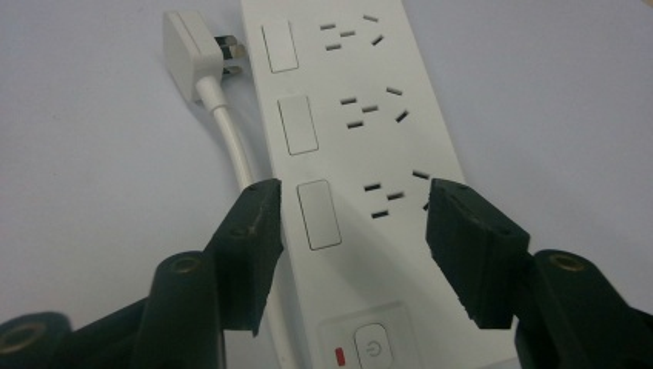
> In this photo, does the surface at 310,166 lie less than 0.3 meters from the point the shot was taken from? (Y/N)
Y
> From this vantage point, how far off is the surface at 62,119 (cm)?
18.4
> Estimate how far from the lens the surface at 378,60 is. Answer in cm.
16.8
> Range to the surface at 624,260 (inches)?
6.6
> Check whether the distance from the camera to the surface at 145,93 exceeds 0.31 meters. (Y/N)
N
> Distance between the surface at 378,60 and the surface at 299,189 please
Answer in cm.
7.7
